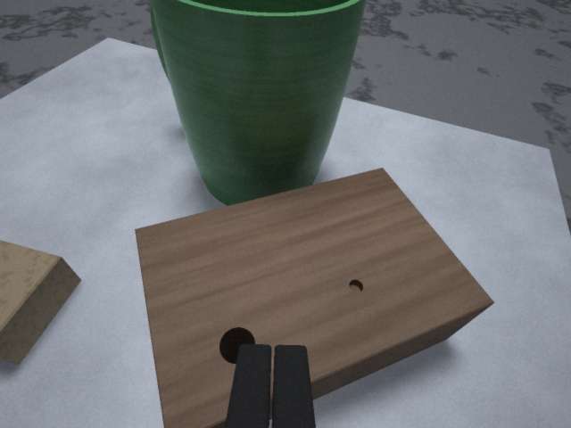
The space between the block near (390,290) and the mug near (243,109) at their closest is 0.6 in.
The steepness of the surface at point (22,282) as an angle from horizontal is 0 deg.
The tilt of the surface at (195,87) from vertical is 1 deg.
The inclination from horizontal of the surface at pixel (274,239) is 0 deg.
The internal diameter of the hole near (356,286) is 0.2 in.
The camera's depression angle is 50 deg.
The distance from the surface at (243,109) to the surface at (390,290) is 3.4 in.
